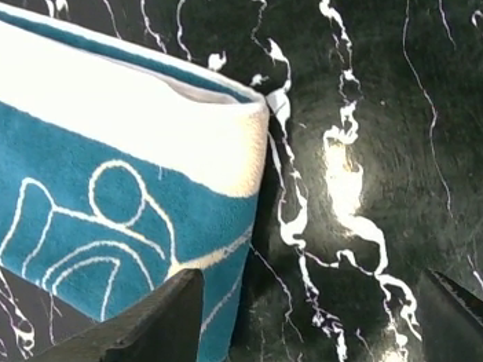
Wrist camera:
Right now, the towel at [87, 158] is 25.6 cm from the gripper tips.
